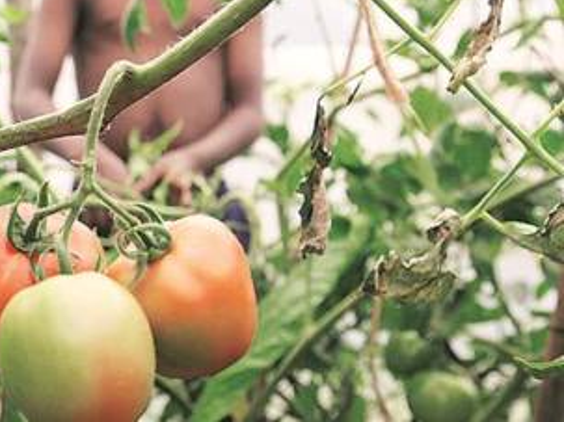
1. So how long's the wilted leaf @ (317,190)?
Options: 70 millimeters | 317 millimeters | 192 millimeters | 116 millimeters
70 millimeters
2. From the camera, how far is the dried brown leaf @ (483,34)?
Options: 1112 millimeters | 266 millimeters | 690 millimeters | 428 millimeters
1112 millimeters
